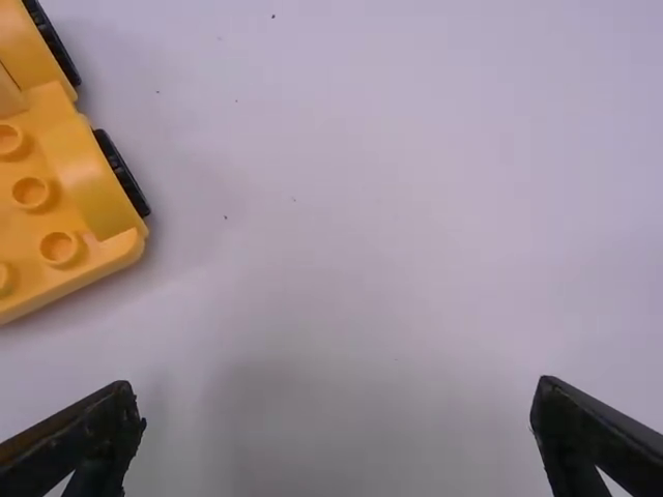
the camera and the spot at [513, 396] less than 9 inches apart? yes
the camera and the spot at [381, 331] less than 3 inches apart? no
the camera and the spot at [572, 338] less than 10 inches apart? yes
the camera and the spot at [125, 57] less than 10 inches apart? yes
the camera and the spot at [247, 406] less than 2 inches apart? no
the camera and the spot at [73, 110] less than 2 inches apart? no
